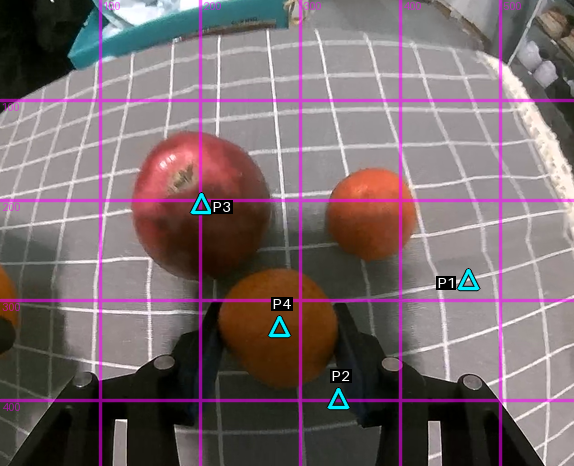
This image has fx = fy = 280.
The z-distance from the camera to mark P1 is 13.6 centimetres.
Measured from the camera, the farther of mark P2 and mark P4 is mark P2.
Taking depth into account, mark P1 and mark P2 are 9.7 centimetres apart.
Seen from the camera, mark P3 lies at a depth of 10.3 centimetres.
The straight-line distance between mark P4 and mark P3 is 5.3 centimetres.
